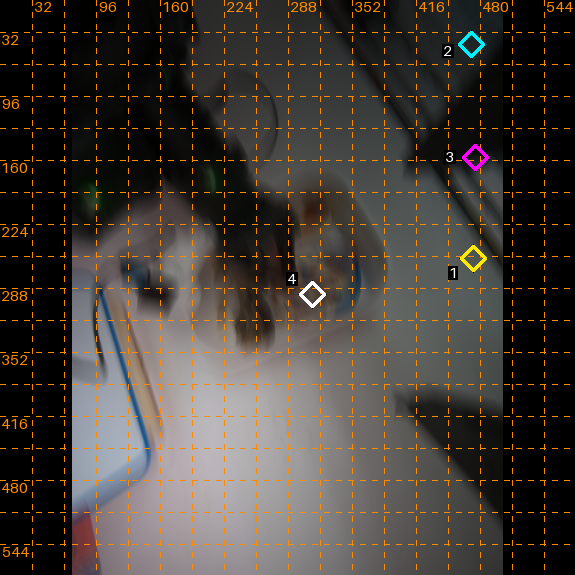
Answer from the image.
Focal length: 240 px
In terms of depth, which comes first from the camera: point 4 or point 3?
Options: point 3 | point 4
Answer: point 3
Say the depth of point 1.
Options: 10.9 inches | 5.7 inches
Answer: 10.9 inches
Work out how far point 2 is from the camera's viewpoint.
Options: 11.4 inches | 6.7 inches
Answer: 11.4 inches
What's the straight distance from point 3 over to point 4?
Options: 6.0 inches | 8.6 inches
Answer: 8.6 inches
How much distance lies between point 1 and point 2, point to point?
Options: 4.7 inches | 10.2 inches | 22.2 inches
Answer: 10.2 inches
